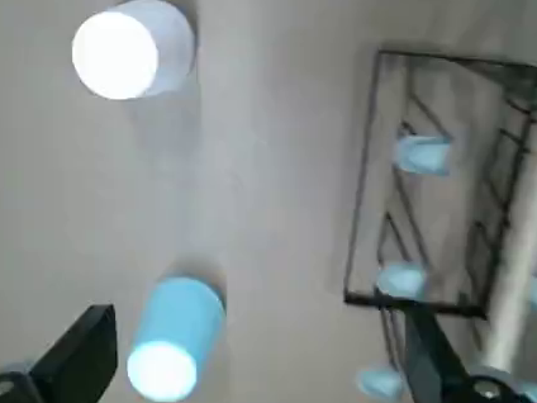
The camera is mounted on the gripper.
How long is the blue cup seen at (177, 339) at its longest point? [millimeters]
Approximately 107 mm.

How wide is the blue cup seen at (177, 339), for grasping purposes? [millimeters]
Maybe 65 mm.

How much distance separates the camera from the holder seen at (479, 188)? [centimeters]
The camera is 42.9 cm from the holder seen at (479, 188).

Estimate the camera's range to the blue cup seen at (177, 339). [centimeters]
That's 38.7 cm.

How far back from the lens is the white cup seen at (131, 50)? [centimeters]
It's about 32.4 cm away.

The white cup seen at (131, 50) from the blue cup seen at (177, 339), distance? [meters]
0.224 m

